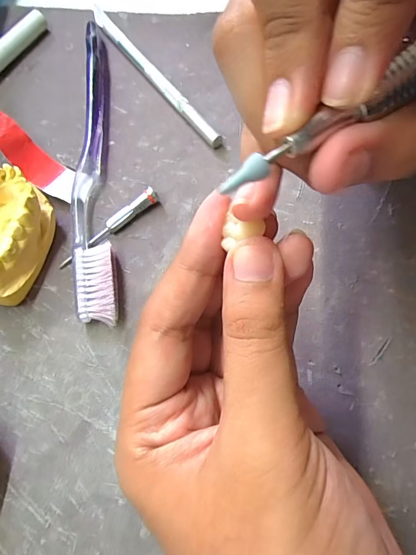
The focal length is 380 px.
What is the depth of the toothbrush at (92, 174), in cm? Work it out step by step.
Edges: (88, 22), (97, 320)
Actual size across the line of sight ~ 16.0 cm
Apparent size = sqrt((97 - 88)**2 + (320 - 22)**2) = 298 px
Distance = focal length * actual size / apparent size = 380 * 16.0 / 298 = 20.4 cm
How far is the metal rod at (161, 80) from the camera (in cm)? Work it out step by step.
Edges: (92, 11), (220, 147)
Actual size across the line of sight ~ 11.1 cm
Apparent size = sqrt((220 - 92)**2 + (147 - 11)**2) = 187 px
Distance = focal length * actual size / apparent size = 380 * 11.1 / 187 = 22.6 cm
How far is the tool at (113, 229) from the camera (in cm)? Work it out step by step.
Edges: (60, 269), (156, 192)
Actual size across the line of sight ~ 6.1 cm
Apparent size = sqrt((156 - 60)**2 + (269 - 192)**2) = 123 px
Distance = focal length * actual size / apparent size = 380 * 6.1 / 123 = 18.8 cm
